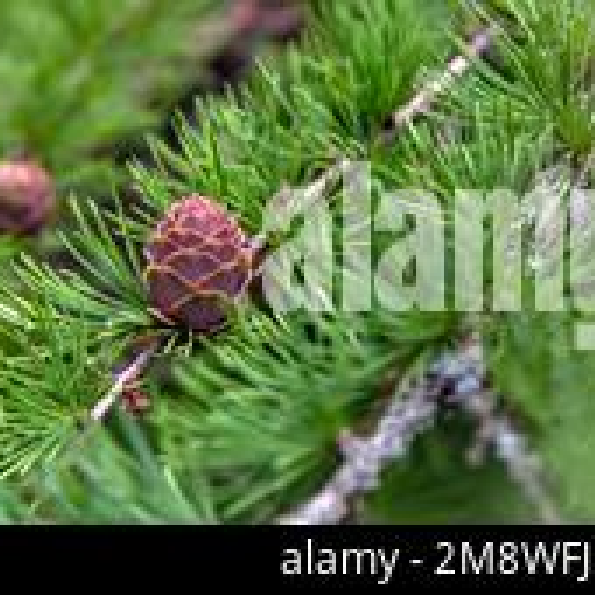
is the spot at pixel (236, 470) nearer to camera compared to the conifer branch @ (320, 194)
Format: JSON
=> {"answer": false}
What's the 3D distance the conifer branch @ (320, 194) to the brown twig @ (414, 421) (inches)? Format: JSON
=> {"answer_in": 3.3}
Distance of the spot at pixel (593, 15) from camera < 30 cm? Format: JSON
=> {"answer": false}
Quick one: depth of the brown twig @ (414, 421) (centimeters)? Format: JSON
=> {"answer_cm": 53.8}
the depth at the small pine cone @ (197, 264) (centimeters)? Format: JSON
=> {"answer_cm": 45.7}
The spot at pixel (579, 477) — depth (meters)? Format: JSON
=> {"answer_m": 0.578}
